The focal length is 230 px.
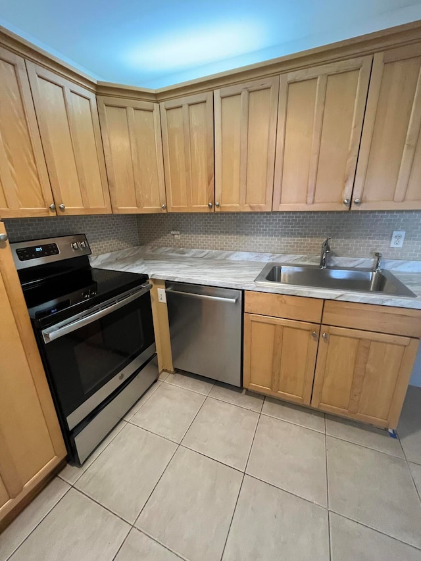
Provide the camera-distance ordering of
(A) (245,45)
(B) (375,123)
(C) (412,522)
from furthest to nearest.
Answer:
(A) (245,45), (B) (375,123), (C) (412,522)

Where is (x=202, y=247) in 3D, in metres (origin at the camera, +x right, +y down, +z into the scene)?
(-0.08, -0.32, 2.22)

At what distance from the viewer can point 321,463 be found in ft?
4.27

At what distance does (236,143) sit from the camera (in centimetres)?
159

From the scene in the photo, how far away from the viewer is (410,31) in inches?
44.6

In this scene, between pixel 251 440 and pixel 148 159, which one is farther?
pixel 148 159

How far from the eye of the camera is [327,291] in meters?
1.30

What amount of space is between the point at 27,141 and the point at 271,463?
2.21 m

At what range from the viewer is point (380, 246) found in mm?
1665

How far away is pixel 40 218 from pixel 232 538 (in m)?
2.06

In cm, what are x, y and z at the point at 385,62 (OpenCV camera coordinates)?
(91, -114, 121)

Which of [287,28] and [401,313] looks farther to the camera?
[287,28]

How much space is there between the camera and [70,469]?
130cm

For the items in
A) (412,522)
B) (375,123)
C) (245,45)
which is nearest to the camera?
(412,522)

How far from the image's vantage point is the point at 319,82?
1.33 metres

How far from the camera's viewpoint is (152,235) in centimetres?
240

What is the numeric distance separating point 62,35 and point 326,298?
2308 millimetres

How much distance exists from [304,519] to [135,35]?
9.37 ft

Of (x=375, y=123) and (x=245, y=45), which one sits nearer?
(x=375, y=123)

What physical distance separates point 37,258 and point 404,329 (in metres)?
2.17

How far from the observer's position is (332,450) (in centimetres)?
137

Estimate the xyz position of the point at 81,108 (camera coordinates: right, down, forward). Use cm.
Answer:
(-82, -110, 148)

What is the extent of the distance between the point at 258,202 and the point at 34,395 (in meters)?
1.69
